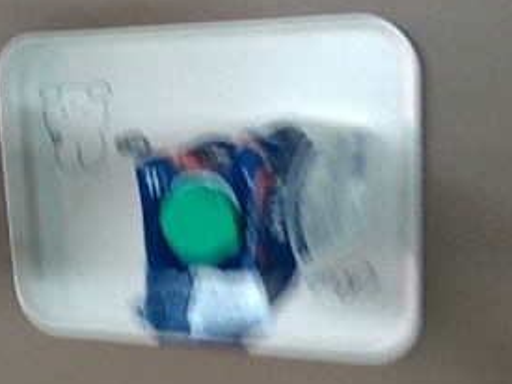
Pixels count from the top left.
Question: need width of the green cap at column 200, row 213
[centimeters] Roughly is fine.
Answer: 3 centimeters.

